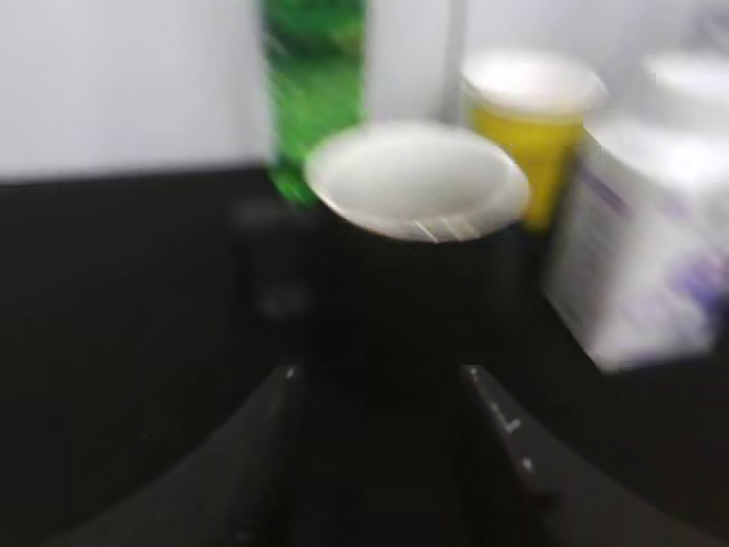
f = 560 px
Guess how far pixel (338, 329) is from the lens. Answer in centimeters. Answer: 26.1
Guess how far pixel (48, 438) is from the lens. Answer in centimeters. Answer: 21.5
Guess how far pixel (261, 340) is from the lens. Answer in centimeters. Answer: 25.6
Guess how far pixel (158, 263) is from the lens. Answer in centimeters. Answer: 30.5
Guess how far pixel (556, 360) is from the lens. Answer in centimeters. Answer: 24.6
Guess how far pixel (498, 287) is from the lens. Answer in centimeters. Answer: 28.6
